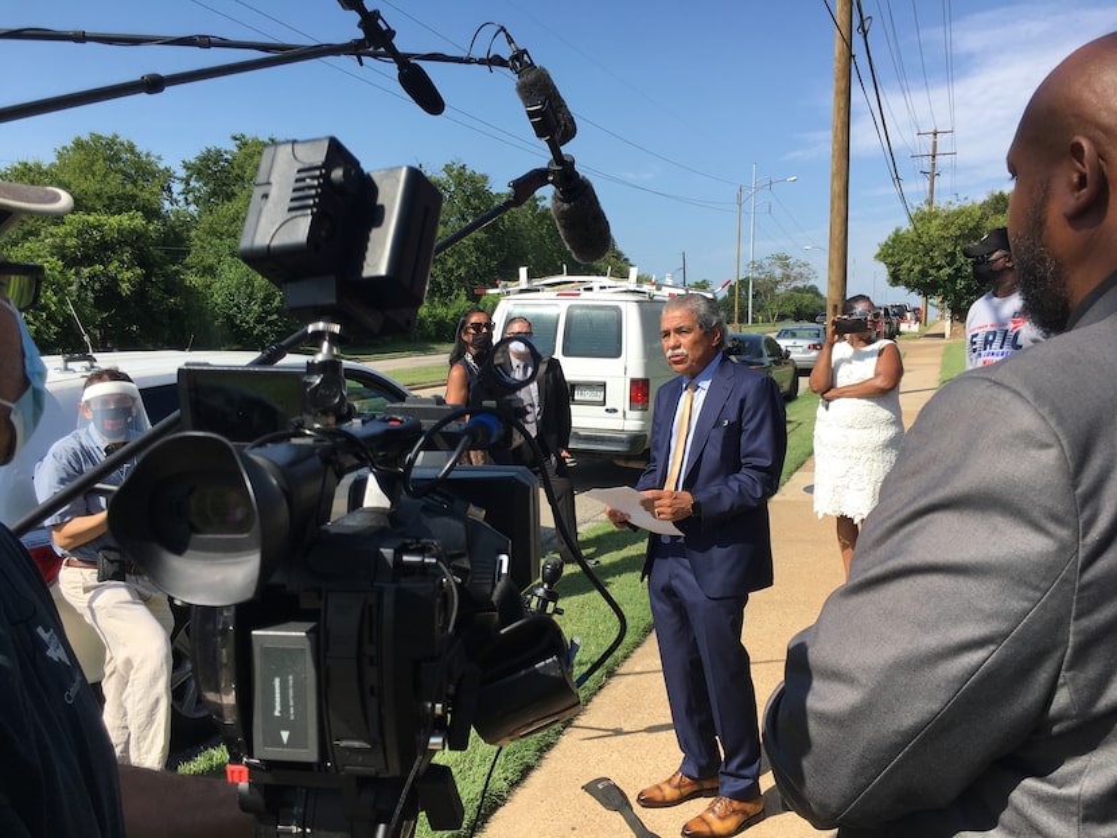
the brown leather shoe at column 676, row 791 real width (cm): 9.7
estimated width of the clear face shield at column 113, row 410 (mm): 251
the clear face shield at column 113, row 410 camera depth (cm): 370.9
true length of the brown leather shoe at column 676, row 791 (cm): 26.1
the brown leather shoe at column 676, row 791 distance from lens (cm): 345.1
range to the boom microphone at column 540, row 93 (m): 2.281
